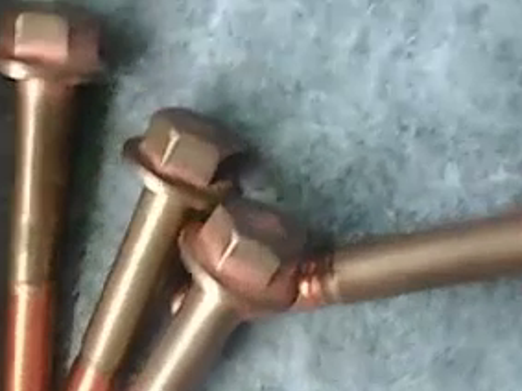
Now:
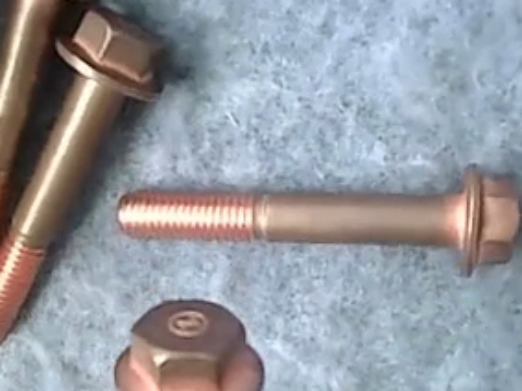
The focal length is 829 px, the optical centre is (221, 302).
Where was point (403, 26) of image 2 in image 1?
[449, 25]
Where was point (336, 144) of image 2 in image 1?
[401, 176]
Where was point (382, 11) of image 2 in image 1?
[422, 14]
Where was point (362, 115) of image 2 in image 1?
[423, 137]
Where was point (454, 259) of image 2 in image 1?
out of view
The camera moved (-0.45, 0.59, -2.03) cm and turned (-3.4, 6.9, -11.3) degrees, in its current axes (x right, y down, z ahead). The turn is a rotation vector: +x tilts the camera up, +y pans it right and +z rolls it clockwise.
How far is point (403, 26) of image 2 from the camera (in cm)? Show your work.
Match in image 1: (449, 25)
Lens distortion: small
With the camera's turn undone = (449, 25) rotated by (3.4, -6.9, 11.3) degrees = (402, 19)
Shift in y = 19 − 26 = -7 px, too small to triangulate
Estimated depth ≈ 15.0 cm
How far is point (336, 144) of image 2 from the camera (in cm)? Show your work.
Match in image 1: (401, 176)
Lens distortion: small
With the camera's turn undone = (401, 176) rotated by (3.4, -6.9, 11.3) degrees = (326, 156)
Shift in y = 156 − 144 = 12 px
Pixels from centre = 156 − 302 = -146 px
Depth = (focal length × move down − pixels from centre × move ahead) / shift = (829 × 0.59 − (-146) × (-2.03)) / 12 = (489.11 − 296.38) / 12 = 192.73 / 12 = 16.1 cm
